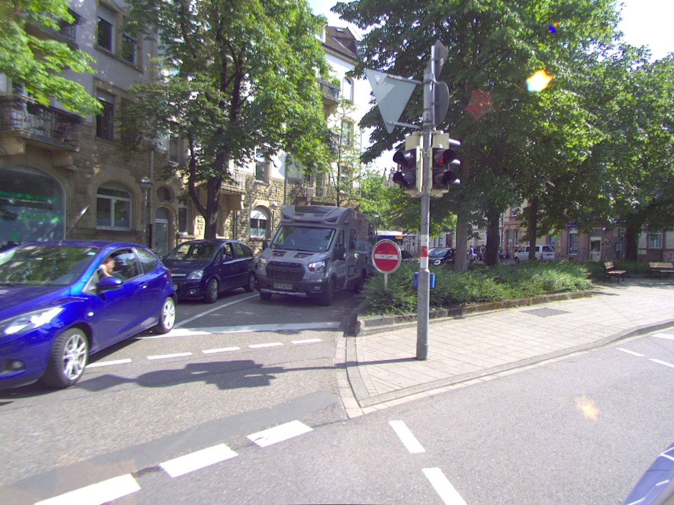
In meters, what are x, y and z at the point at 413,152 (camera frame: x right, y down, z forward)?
(1.00, -1.26, 5.50)

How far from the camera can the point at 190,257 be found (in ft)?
39.9

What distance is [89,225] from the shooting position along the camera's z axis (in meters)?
16.7

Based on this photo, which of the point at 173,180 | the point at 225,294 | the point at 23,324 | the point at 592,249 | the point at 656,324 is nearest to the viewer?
the point at 23,324

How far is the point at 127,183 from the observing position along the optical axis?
1838cm

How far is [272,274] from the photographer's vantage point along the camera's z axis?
10.3 meters

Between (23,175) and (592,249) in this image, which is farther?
(592,249)

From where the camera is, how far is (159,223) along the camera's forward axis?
20.6 metres

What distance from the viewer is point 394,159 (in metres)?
5.68

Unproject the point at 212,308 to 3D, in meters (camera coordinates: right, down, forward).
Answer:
(-2.75, 1.19, 9.22)

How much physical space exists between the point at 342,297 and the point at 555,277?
6.15 metres

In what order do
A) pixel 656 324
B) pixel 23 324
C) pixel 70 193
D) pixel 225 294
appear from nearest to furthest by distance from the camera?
1. pixel 23 324
2. pixel 656 324
3. pixel 225 294
4. pixel 70 193

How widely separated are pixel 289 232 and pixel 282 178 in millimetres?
16735

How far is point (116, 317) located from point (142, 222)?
1564 centimetres

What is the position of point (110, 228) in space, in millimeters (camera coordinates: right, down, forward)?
(-9655, -985, 17902)

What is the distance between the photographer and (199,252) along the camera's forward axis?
39.7 feet

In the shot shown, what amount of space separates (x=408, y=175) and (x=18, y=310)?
4.47 meters

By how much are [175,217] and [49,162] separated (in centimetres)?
689

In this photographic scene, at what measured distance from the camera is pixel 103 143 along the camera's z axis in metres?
17.1

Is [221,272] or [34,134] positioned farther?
[34,134]

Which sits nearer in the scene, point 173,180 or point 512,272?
point 512,272

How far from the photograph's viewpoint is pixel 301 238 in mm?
12288

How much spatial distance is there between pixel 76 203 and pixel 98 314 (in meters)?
13.8
